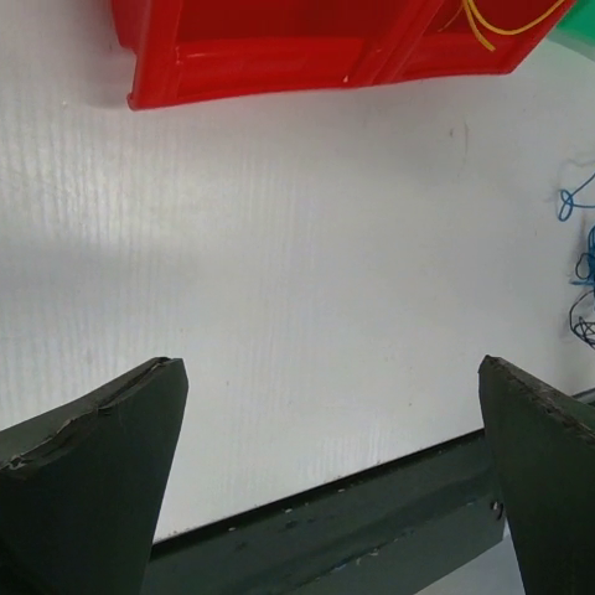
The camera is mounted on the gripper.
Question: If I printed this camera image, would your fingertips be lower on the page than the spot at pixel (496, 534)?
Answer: no

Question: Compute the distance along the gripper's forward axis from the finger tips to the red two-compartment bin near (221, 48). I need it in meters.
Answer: ~0.115 m

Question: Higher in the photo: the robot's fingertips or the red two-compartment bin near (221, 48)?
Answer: the red two-compartment bin near (221, 48)

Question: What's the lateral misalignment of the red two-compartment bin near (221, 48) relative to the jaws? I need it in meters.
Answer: left by 0.039 m

